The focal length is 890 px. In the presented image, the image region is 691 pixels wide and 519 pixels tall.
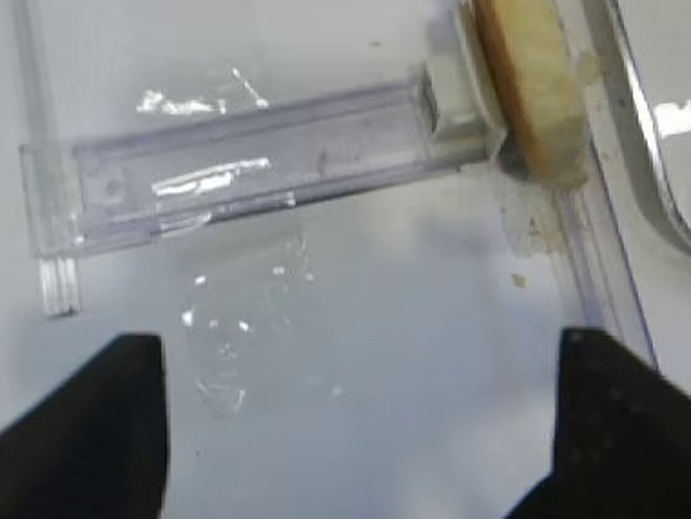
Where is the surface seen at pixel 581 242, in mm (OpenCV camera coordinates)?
(78, -6, 294)

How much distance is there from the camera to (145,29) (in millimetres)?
307

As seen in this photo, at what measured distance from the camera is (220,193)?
0.298m

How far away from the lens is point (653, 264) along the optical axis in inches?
11.51

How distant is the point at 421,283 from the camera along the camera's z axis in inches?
11.54

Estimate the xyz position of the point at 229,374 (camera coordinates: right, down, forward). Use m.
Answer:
(-0.037, 0.037, 0.291)

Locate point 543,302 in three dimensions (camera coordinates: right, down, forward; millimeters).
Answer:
(65, 14, 292)

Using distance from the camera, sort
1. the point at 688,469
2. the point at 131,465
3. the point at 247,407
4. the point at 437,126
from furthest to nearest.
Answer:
the point at 247,407 > the point at 437,126 > the point at 131,465 > the point at 688,469

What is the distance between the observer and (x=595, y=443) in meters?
0.104

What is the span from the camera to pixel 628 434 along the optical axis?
0.095 m

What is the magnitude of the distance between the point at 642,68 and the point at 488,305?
9.7cm

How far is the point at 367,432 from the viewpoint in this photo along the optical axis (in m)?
0.287

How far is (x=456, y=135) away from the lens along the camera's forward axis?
27.3cm

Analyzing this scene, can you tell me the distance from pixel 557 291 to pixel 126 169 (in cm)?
15.0

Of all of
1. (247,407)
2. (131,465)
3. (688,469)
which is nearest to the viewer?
(688,469)

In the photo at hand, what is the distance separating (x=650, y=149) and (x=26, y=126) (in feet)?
0.690

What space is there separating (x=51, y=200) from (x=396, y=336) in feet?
0.406

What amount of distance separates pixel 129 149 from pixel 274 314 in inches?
2.96

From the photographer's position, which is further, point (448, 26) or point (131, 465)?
point (448, 26)

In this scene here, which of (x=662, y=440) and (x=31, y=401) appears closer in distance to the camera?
(x=662, y=440)

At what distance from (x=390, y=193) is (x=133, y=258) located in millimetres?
88

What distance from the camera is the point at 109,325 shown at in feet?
0.963
